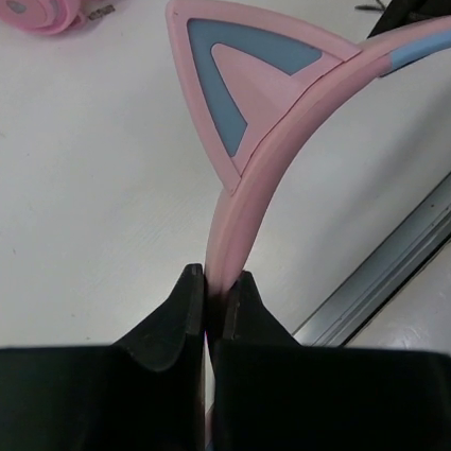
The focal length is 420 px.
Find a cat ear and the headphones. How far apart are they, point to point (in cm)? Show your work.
Cat ear: at (247, 61), depth ≈ 11.0 cm
Headphones: at (264, 76), depth ≈ 11.1 cm
Gap in the image plane ≈ 0.6 cm
Depth gap = 11.1 − 11.0 = 0.1 cm
Total distance = √(gap in the image plane² + depth gap²) = √(0.6² + 0.1²) = 0.6 cm
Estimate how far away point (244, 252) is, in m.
0.12
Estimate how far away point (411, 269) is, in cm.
39.5
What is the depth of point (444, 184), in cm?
39.6
